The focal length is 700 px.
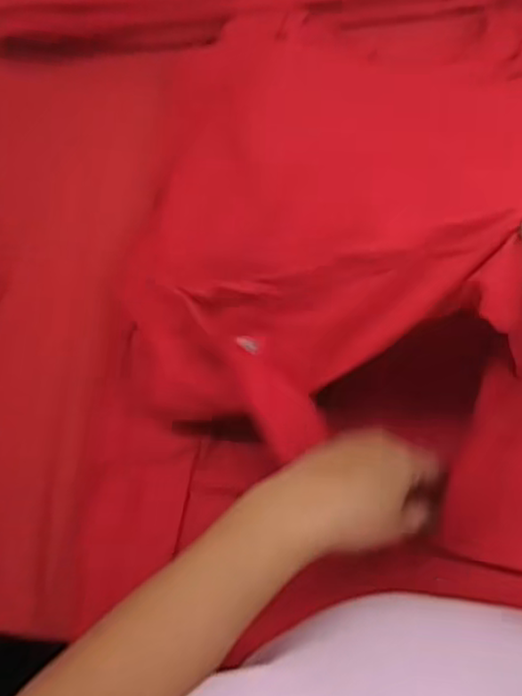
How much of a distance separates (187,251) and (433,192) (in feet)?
0.74

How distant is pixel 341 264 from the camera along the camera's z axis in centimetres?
47.9

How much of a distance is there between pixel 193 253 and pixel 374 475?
0.25m

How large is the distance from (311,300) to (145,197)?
23.5cm

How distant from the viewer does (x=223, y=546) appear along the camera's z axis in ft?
1.48

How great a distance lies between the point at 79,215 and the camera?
0.69 m

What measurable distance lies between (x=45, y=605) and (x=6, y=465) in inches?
4.68

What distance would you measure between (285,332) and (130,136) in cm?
28.9

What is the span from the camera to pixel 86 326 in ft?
2.18

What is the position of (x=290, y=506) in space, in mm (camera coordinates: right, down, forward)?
(20, 95, 461)

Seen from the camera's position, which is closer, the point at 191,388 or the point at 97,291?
the point at 191,388

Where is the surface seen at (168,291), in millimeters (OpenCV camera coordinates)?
(-77, -51, 605)

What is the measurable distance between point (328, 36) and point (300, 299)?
0.30 meters

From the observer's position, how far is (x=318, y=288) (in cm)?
50.5

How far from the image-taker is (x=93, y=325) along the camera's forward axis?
66.4cm

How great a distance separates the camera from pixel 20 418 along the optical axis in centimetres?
66.1

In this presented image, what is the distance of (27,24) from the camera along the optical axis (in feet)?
2.29

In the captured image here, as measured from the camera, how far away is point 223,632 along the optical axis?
43.2 cm

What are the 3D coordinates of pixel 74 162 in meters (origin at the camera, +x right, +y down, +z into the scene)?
(-0.187, -0.190, 0.708)
